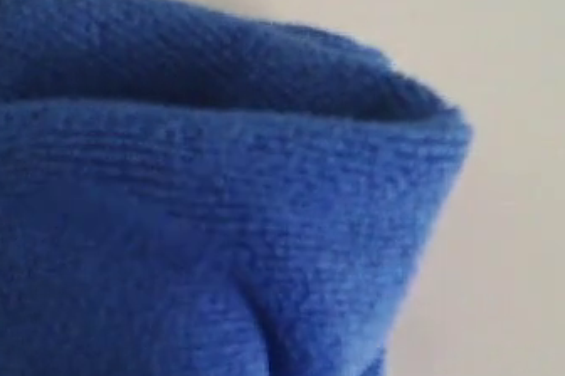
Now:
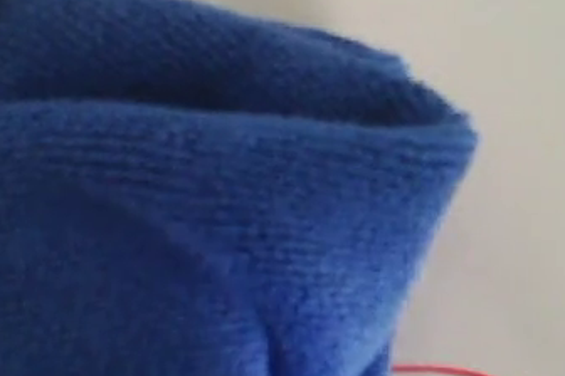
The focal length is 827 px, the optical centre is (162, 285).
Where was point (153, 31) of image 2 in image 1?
moved
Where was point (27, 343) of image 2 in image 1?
moved
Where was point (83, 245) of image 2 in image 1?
moved
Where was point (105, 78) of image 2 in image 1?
moved
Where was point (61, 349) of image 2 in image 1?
moved
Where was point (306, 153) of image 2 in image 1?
moved
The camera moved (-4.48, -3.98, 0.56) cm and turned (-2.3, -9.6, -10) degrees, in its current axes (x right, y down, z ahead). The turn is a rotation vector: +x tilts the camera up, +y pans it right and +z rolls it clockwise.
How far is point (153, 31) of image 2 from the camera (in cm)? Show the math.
In image 1: it moved, so can't triangulate
Estimated depth ≈ 10.0 cm
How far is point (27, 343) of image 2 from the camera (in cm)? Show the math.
In image 1: it moved, so can't triangulate
Estimated depth ≈ 8.5 cm
